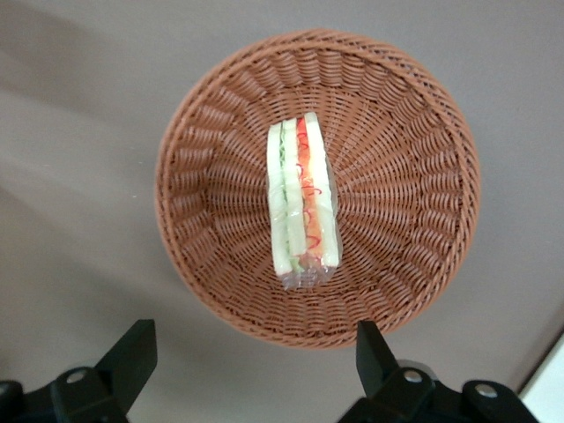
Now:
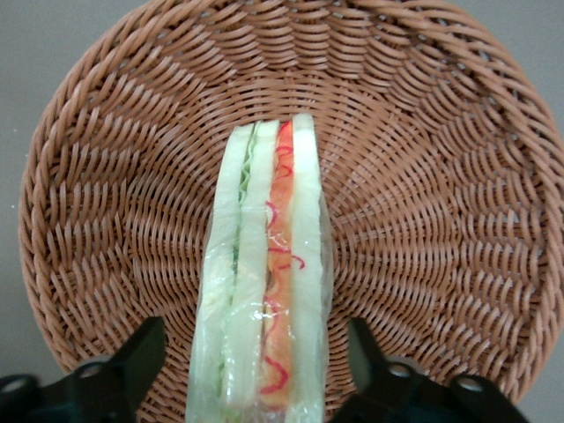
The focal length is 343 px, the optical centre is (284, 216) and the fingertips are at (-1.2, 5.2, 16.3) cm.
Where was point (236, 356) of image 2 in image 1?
[294, 236]
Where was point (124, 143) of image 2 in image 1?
[205, 145]
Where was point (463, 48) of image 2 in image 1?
[393, 65]
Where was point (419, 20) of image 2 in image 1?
[367, 54]
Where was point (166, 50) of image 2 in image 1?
[228, 88]
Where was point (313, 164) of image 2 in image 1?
[319, 140]
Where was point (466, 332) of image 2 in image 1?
[429, 233]
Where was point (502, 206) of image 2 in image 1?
[436, 150]
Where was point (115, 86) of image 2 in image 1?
[202, 113]
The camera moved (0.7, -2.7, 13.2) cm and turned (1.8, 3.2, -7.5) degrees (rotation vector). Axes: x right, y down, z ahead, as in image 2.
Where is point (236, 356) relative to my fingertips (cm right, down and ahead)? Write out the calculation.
Match in image 1: (294, 236)
Lens distortion: small
Without the rotation = (294, 236) rotated by (-1.8, -3.2, 7.5) degrees = (271, 247)
Shift in y = 247 − 356 = -109 px
Pixels from centre = 247 − 216 = 31 px
Depth = (focal length × move down − pixels from centre × move ahead) / shift = (343 × (-2.7) − 31 × 13.2) / (-109) = (-926.1 − 409.2) / (-109) = -1335.3 / (-109) = 12.3 cm
Right of the camera = (x − centre x) × depth / focal length = (236 − 284) × 12.3 / 343 = -1.7 cm
Down from the camera = (y − centre y) × depth / focal length = (356 − 216) × 12.3 / 343 = 5.0 cm
From the fingertips = (right, down, depth) − fingertips = (-1.7, 5.0, 12.3) − (-1.2, 5.2, 16.3) = (-0.5, -0.2, -4.0) cm
Between the fingers? maybe
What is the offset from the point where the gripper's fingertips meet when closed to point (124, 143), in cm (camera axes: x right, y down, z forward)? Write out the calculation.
Match in image 1: (205, 145)
Lens distortion: small
Without the rotation = (205, 145) rotated by (-1.8, -3.2, 7.5) degrees = (195, 144)
Shift in x = 195 − 124 = 71 px
Pixels from centre = 195 − 284 = -89 px
Depth = (focal length × move right − pixels from centre × move ahead) / shift = (343 × 0.7 − (-89) × 13.2) / 71 = (240.1 − (-1174.8)) / 71 = 1414.9 / 71 = 19.9 cm
Right of the camera = (x − centre x) × depth / focal length = (124 − 284) × 19.9 / 343 = -9.3 cm
Down from the camera = (y − centre y) × depth / focal length = (143 − 216) × 19.9 / 343 = -4.2 cm
From the fingertips = (right, down, depth) − fingertips = (-9.3, -4.2, 19.9) − (-1.2, 5.2, 16.3) = (-8.1, -9.4, 3.6) cm
Between the fingers? no
